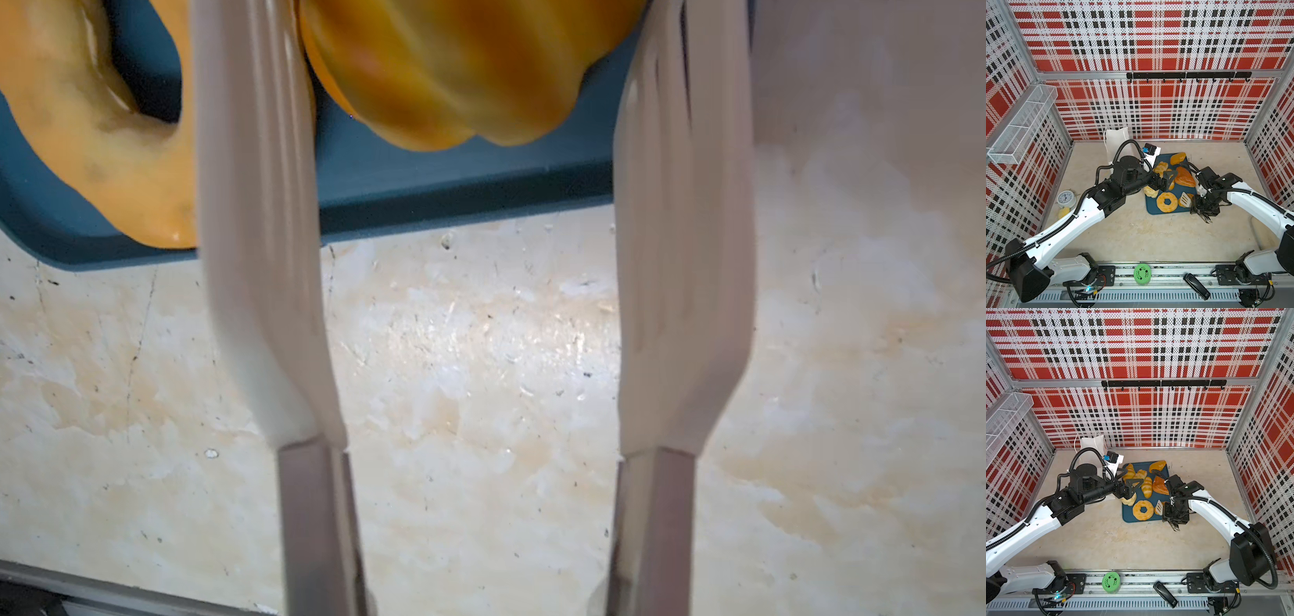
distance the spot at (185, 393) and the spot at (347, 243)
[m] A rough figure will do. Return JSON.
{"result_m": 0.12}

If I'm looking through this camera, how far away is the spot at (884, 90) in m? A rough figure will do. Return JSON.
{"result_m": 0.13}

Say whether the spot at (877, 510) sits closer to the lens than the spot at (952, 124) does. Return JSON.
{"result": false}

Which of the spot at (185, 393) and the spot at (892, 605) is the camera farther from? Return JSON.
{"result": "spot at (185, 393)"}

